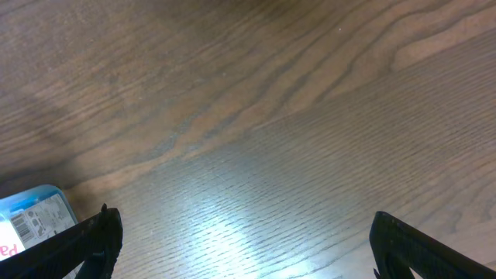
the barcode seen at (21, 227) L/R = left
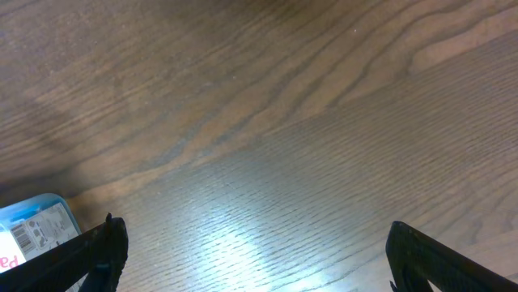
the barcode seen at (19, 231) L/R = left
